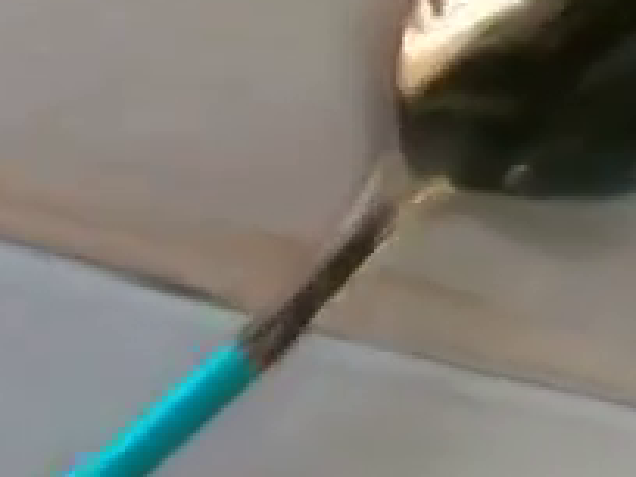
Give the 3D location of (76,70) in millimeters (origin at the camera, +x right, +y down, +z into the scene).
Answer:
(-21, -14, 87)

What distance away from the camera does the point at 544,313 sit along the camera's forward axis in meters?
0.106

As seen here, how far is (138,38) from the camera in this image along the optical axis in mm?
87

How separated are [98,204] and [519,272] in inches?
1.64

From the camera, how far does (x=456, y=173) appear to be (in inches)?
3.69

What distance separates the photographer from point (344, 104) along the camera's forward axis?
9.3cm

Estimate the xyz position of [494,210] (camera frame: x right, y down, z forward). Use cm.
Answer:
(1.6, -0.2, 9.9)

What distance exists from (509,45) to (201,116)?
0.026 meters

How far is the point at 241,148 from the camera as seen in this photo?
0.093 meters

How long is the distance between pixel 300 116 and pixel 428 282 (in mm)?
22

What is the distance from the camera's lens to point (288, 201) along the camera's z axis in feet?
0.314

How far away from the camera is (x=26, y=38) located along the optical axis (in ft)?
0.279

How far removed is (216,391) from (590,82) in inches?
1.78

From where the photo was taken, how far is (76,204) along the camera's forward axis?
9.2 cm

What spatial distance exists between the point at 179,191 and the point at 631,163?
3.9cm

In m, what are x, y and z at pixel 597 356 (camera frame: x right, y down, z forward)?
(0.028, 0.013, 0.110)

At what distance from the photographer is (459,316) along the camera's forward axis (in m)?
0.105

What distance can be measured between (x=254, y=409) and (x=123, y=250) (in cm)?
2.3
